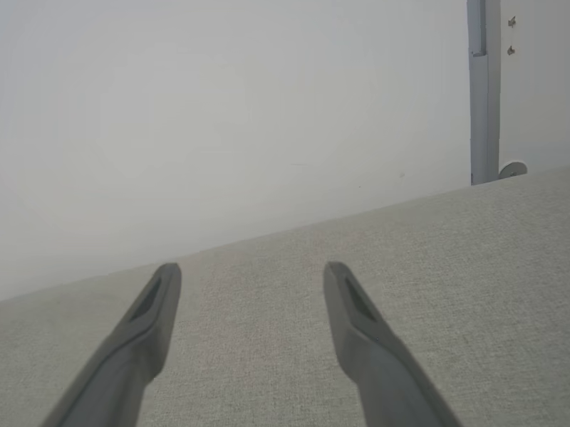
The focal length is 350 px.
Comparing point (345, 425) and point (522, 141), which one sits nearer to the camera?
point (345, 425)

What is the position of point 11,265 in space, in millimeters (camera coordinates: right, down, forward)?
(-500, 97, 587)

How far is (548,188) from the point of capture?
1.193ft

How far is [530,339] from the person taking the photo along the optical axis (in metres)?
0.238

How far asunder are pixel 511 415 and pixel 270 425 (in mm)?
140

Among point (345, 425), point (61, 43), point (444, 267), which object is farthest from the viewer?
point (61, 43)

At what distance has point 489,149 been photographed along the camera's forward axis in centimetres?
57.6

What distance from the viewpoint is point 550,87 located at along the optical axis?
0.536 meters

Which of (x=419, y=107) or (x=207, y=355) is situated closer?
(x=207, y=355)

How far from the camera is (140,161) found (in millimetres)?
515

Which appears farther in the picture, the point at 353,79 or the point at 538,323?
the point at 353,79

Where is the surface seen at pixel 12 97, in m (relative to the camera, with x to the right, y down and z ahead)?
(-0.389, -0.167, 0.454)

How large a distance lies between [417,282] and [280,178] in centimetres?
28.4

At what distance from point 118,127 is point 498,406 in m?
0.514

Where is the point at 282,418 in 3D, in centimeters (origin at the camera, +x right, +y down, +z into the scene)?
(-0.2, 13.6, 23.5)

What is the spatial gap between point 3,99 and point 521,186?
66.0 cm

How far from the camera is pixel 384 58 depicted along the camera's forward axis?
0.465 meters

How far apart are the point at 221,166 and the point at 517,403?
42.6cm

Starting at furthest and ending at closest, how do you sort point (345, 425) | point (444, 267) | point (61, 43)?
point (61, 43), point (444, 267), point (345, 425)

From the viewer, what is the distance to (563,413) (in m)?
0.199

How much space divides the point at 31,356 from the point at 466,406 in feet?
1.385

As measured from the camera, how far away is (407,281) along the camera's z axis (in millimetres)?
307

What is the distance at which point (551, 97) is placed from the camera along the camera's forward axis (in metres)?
0.545
